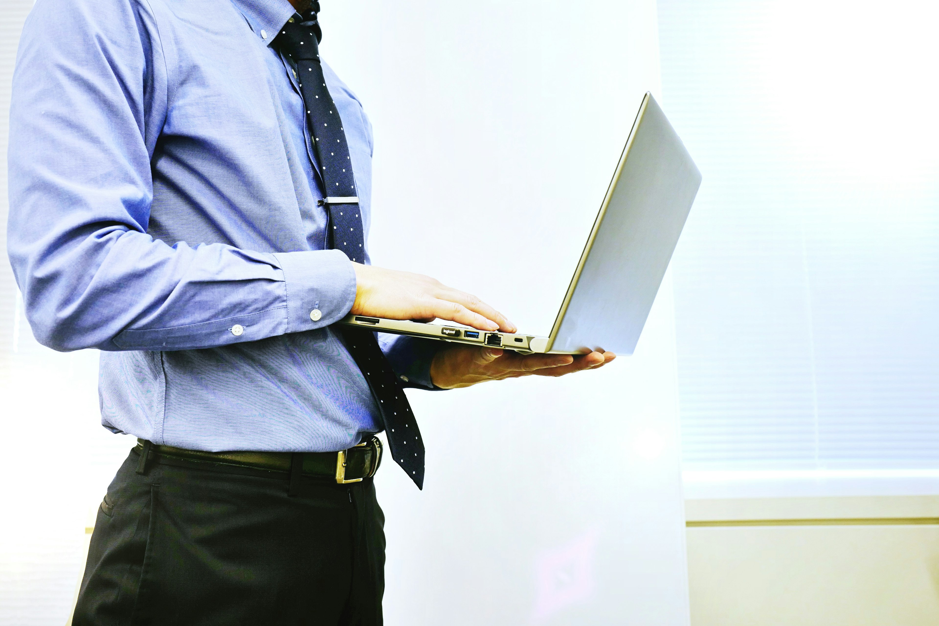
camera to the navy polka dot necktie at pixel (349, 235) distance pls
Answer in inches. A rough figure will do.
About 32 inches.
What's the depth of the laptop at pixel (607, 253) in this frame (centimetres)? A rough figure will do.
Depth: 71 centimetres.
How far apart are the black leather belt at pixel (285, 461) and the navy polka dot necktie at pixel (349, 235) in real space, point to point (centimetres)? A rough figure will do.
Looks like 27 centimetres.
